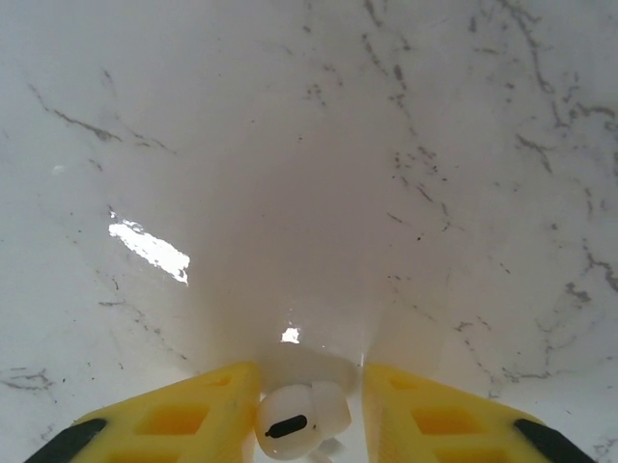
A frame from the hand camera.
<question>What depth does the camera see the surface at [548, 96] at? (in millimeters) Number only.</question>
<answer>66</answer>
<question>How far is the surface at [89, 167] from me, looking through this camera? (in millimeters) Number only.</question>
<answer>74</answer>
<question>Can you estimate how far the surface at [526, 287] is from the surface at [169, 263]? (in millimeters) Number only.</question>
<answer>77</answer>
<question>How far away does the surface at [352, 162] sit from the point where this was shot? (in millimeters) Number only.</question>
<answer>72</answer>
<question>What depth does the camera see the surface at [176, 328] at? (in millimeters) Number only.</question>
<answer>89</answer>
<question>I'm wondering how far the surface at [89, 167] is from the surface at [176, 328]. (in millimeters) Number only.</question>
<answer>40</answer>
<question>I want to know how far the surface at [176, 276] is from the camera. (in millimeters) Number only.</question>
<answer>83</answer>
<question>depth from camera for the surface at [169, 263]
(in millimeters) Number only.</question>
<answer>82</answer>
